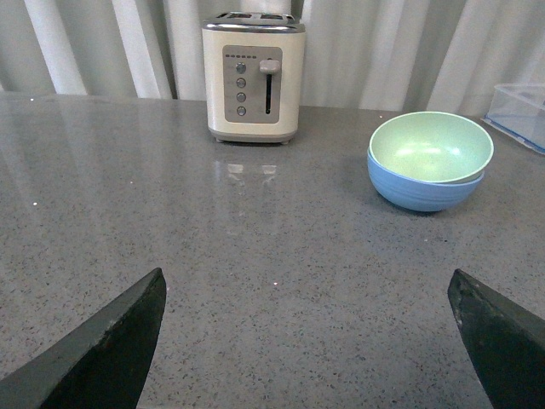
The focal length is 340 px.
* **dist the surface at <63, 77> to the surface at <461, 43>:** 85.9 centimetres
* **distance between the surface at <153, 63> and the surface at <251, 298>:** 63.5 centimetres
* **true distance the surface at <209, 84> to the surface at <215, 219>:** 23.4 centimetres
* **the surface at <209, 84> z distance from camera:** 50.5 centimetres
